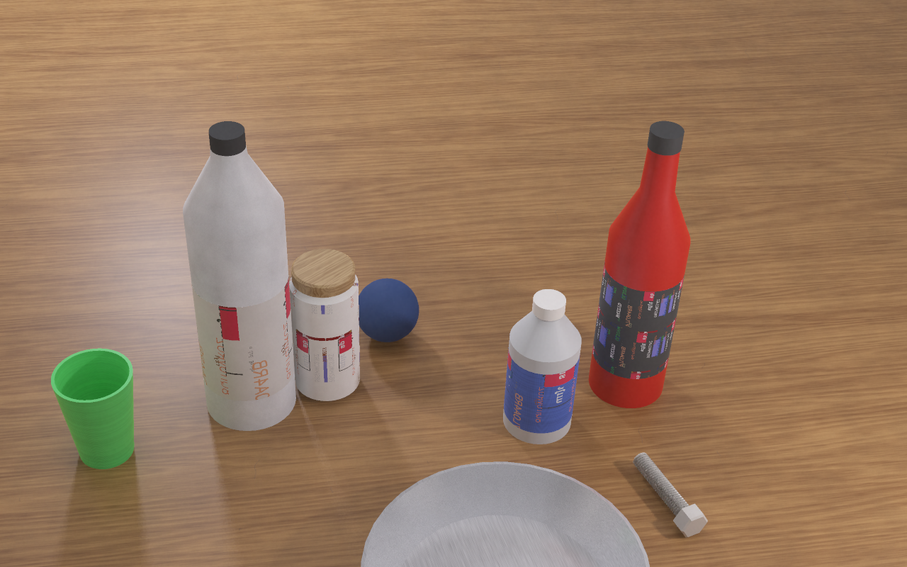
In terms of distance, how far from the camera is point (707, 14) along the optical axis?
1.938 meters

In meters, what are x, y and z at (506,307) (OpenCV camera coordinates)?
(0.058, 0.026, 1.361)

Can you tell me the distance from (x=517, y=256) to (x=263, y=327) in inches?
15.70

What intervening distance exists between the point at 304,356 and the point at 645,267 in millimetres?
336

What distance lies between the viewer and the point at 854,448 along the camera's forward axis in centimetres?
121.0

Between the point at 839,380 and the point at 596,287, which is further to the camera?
the point at 596,287

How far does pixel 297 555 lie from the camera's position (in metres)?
1.085

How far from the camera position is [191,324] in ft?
4.331

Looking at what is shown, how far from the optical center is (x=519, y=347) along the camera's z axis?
1143 millimetres

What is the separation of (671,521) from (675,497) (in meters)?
0.023

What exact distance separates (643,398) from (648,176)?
249 millimetres

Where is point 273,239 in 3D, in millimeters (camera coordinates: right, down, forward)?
(-156, -38, 1083)

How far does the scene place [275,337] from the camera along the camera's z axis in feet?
3.762

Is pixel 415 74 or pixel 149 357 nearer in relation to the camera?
pixel 149 357

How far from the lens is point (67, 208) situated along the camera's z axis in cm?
147.7

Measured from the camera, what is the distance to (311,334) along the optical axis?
3.860 ft

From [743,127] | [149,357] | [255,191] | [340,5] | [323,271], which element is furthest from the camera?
[340,5]
